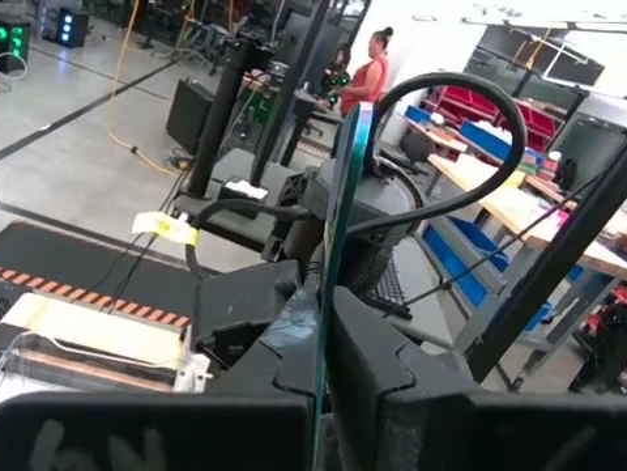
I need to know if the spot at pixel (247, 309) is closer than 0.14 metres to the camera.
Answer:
no
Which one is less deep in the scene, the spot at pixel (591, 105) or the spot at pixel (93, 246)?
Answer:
the spot at pixel (93, 246)
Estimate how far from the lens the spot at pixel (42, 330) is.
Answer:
0.69 metres
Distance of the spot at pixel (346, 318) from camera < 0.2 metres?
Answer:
yes
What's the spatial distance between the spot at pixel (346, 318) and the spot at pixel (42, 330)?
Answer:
0.78 metres
